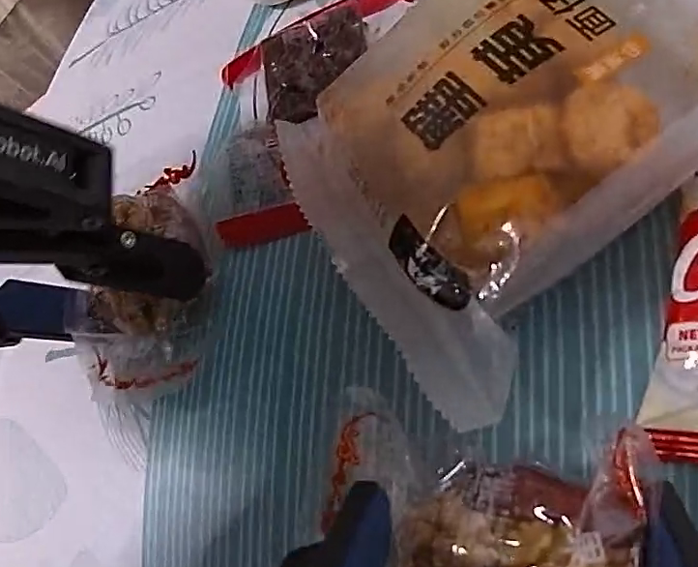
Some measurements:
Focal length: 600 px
The distance between the lens and the surface at (223,187) is 21.1 centimetres.
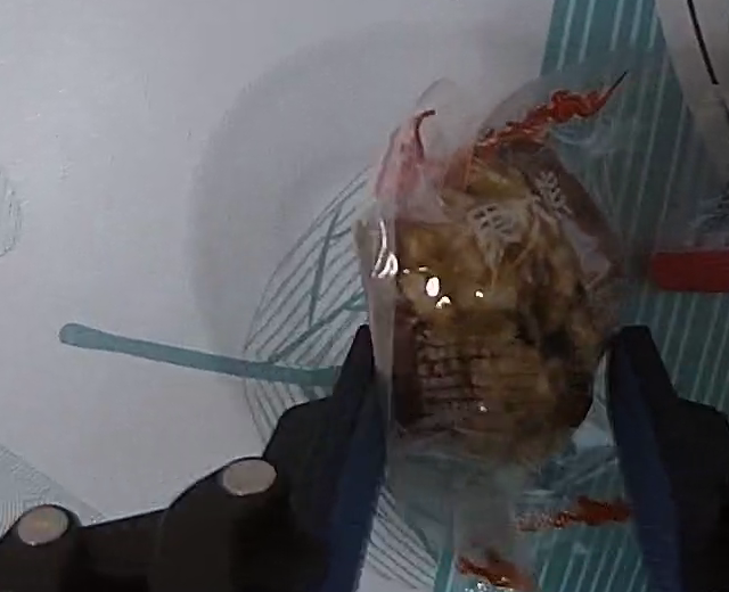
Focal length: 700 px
The distance between the lens and the surface at (337,443) is 9.4 centimetres.
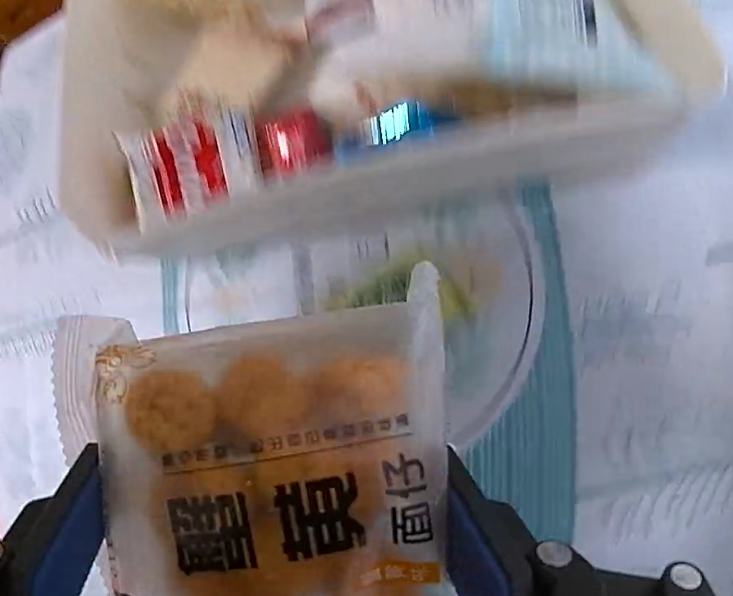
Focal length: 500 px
The distance between the lens and the surface at (611,277) is 23.3 centimetres.
